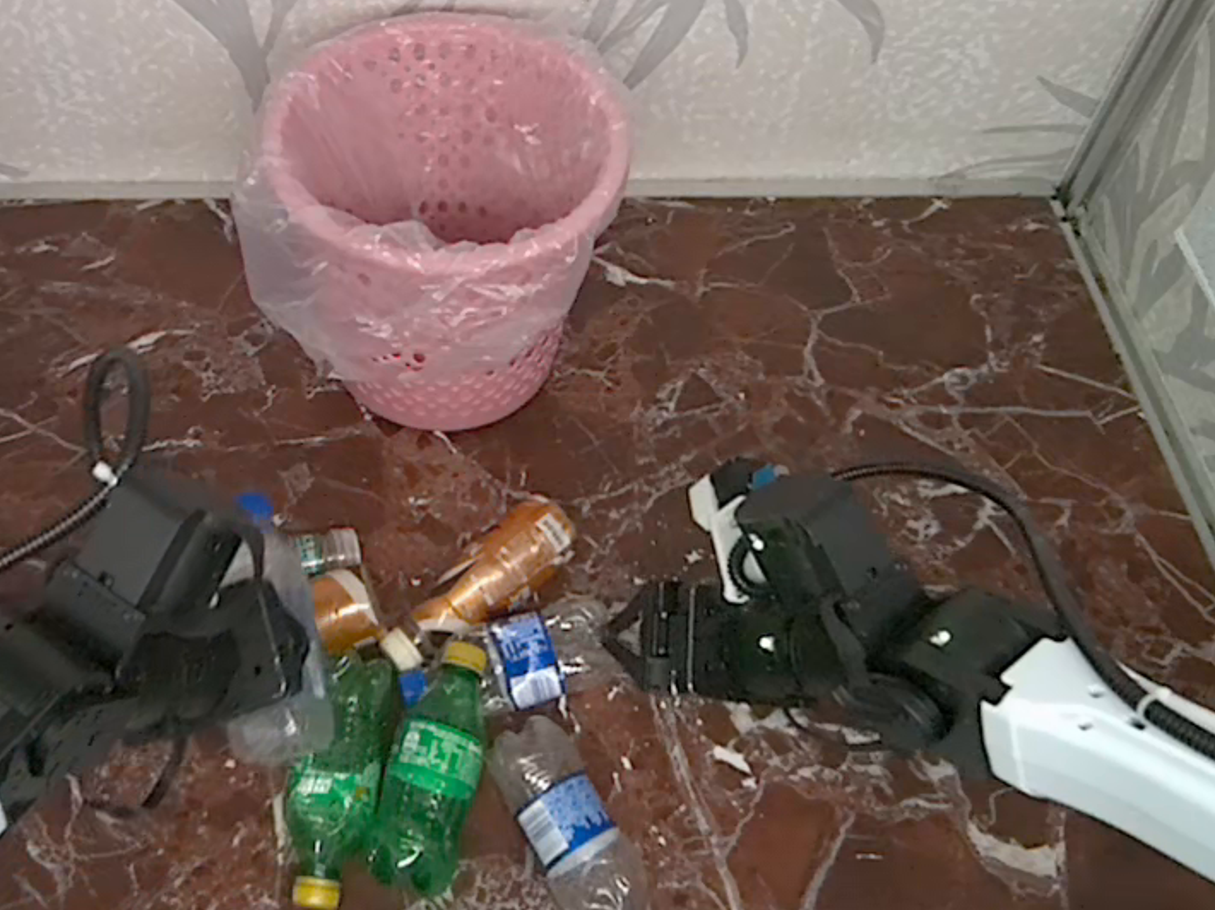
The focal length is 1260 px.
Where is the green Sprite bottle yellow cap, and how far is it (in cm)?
(437, 750), 82.4 cm
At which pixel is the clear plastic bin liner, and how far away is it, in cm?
(426, 197), 111.8 cm
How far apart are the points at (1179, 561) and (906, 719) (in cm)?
53.2
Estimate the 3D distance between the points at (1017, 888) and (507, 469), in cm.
45.7
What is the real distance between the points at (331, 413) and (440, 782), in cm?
35.3
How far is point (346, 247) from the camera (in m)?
0.853
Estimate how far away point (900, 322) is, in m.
1.151
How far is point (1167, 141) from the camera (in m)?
1.158
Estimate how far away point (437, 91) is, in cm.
105.6
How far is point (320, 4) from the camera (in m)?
1.126
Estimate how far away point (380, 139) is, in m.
1.037
